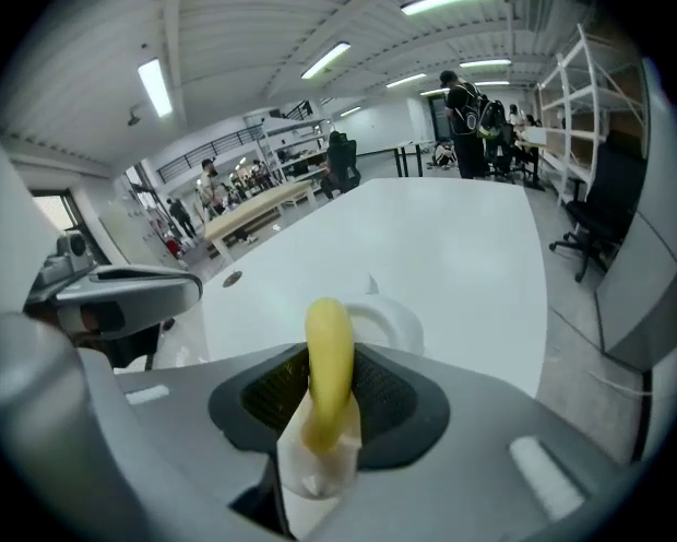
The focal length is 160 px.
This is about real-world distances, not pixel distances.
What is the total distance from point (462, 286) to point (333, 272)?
0.183 meters

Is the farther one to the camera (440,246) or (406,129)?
(406,129)

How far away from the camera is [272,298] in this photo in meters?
0.259

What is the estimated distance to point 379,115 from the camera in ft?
11.346

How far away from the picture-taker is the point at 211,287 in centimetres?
35.7

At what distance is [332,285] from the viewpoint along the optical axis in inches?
9.53

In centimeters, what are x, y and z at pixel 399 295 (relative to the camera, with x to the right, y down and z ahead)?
(7.4, 3.0, 19.3)

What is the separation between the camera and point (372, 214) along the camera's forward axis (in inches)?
15.08

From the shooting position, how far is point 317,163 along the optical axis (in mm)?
3411

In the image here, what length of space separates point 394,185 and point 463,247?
40.8cm

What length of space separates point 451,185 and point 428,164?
3.693 metres

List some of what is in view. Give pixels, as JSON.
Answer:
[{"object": "dish", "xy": [389, 320]}]

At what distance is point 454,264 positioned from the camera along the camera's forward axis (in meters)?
0.195

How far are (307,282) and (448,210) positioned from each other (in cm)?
32.1

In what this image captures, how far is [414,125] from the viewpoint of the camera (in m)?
3.305

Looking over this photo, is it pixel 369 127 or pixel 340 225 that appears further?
pixel 369 127

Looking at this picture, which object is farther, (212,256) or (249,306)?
(212,256)

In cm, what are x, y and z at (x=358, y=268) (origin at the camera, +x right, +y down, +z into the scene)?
(3.1, -0.4, 25.3)
